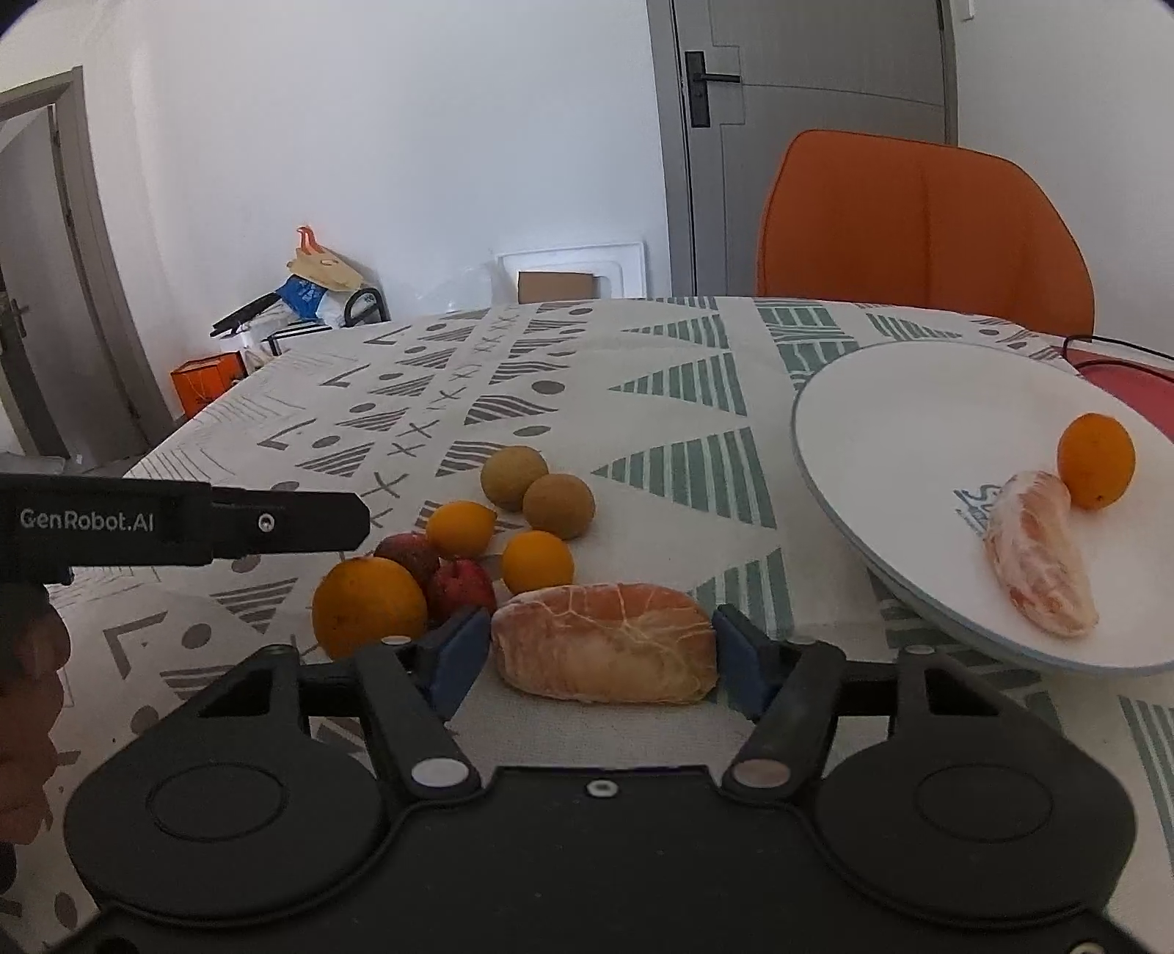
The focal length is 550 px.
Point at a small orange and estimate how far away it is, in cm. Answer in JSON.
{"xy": [536, 561], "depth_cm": 17.5}
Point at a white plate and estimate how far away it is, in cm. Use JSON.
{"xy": [907, 439], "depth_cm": 21.6}
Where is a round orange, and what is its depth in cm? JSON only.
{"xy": [368, 601], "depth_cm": 15.1}
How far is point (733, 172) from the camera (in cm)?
133.3
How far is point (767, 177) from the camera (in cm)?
131.8
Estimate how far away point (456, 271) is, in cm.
164.8
